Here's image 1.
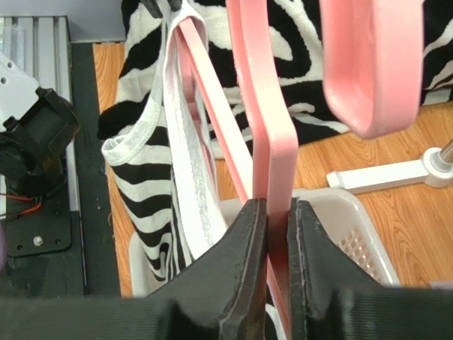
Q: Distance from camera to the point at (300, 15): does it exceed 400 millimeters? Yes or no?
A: yes
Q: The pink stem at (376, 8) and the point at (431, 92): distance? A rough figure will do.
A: 797 millimeters
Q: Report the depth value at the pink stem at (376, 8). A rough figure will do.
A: 73 millimeters
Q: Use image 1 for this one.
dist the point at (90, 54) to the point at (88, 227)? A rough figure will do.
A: 300 millimeters
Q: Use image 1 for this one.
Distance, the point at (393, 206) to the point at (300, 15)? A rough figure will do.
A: 298 millimeters
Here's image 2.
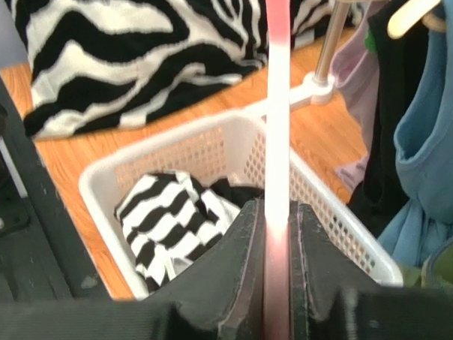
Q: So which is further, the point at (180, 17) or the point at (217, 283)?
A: the point at (180, 17)
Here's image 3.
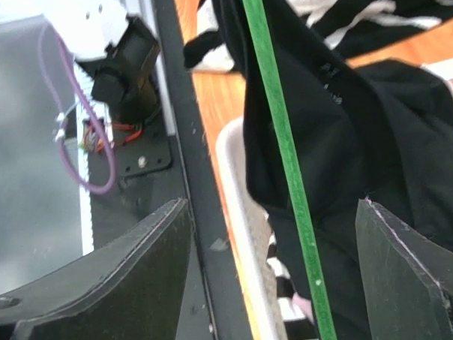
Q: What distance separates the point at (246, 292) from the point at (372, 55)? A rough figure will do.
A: 375 millimeters
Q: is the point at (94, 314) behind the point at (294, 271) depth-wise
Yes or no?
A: no
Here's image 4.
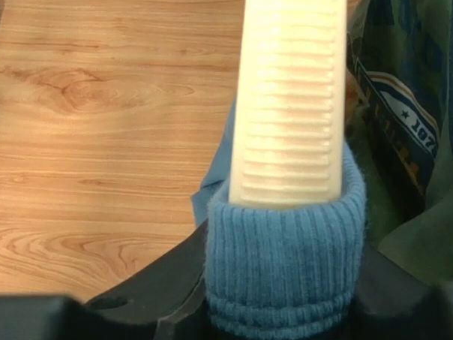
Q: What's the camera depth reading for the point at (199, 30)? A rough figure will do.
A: 583 millimeters
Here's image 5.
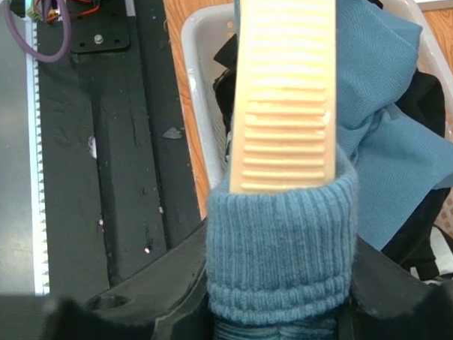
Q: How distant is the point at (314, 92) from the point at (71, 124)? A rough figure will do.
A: 503 millimeters
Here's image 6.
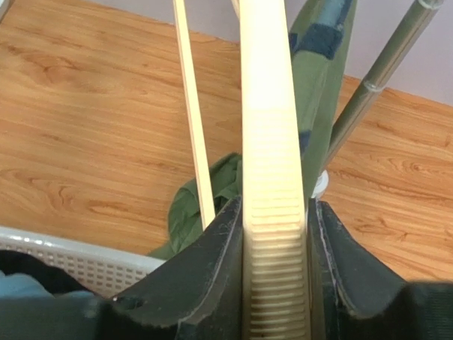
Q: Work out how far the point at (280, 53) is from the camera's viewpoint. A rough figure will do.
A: 129 millimeters
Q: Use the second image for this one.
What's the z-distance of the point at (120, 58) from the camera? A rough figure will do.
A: 776 millimeters
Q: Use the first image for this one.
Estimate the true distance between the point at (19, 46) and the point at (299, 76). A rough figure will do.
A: 427 millimeters
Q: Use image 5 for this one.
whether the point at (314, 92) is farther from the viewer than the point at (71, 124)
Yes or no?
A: no
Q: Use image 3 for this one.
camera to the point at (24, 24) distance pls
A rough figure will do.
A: 803 millimeters
